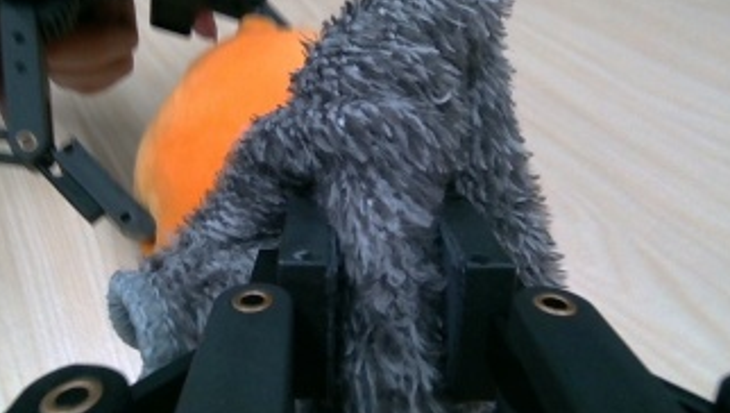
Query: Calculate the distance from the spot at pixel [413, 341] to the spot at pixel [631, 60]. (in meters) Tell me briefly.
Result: Around 0.323 meters, point to point.
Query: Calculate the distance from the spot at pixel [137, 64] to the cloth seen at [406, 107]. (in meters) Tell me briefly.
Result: Around 0.298 meters, point to point.
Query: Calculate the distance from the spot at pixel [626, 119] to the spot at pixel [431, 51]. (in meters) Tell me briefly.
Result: Around 0.249 meters, point to point.
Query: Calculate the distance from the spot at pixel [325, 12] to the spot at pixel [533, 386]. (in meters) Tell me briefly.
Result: Around 0.352 meters, point to point.
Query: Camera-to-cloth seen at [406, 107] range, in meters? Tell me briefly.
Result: That's 0.082 meters.
